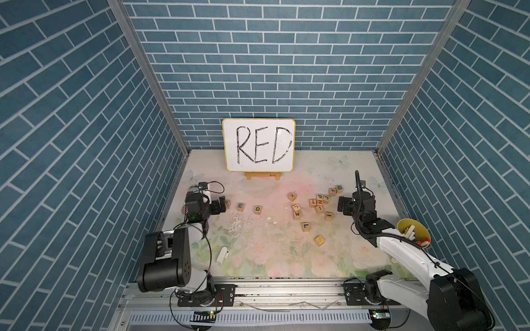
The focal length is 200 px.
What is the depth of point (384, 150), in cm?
124.3
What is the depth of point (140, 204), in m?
0.853
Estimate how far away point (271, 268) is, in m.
0.816
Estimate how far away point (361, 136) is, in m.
1.206
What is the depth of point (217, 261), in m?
0.809
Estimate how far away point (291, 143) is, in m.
1.007
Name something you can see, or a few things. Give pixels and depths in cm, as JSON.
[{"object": "wooden block purple L", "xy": [306, 226], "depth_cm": 90.1}, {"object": "small white bottle", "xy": [224, 251], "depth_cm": 81.8}]
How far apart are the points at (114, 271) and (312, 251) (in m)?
0.731
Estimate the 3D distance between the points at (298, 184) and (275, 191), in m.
0.129
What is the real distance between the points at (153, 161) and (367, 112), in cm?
109.0
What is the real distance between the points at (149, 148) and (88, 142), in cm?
29.7
